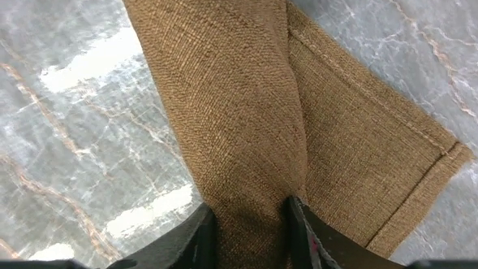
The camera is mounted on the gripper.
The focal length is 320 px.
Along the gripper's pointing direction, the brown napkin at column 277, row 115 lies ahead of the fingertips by 1.1 centimeters.
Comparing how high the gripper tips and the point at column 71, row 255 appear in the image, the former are higher.
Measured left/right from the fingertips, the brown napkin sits 0.9 centimeters right.
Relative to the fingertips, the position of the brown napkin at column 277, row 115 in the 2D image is higher.
